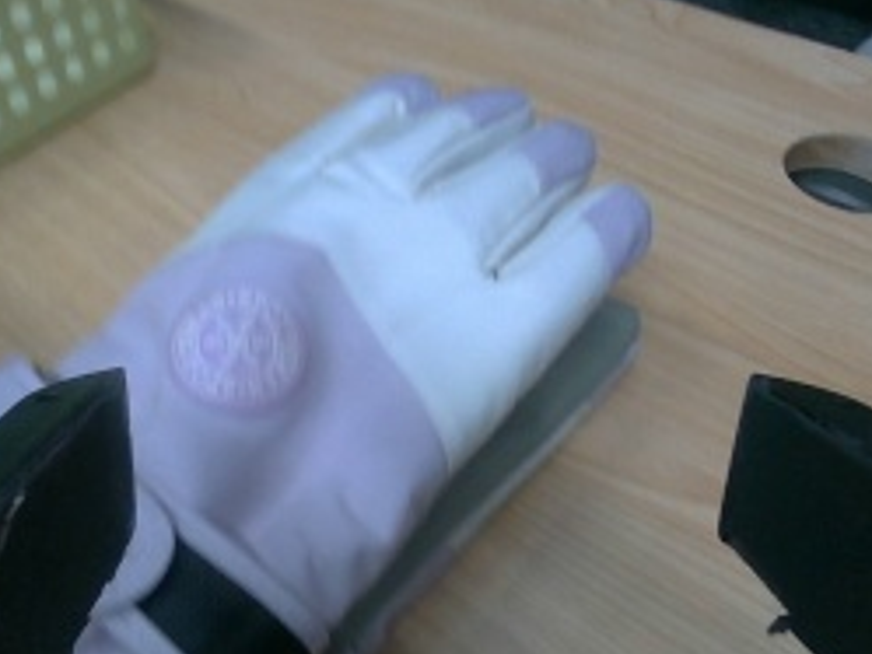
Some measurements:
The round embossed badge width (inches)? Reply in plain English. I'd estimate 1.1 inches.
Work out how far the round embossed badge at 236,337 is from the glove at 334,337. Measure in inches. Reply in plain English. Close to 0.9 inches.
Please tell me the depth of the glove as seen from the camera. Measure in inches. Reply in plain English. The camera is 6.7 inches from the glove.
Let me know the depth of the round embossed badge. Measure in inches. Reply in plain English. It's about 6.4 inches away.
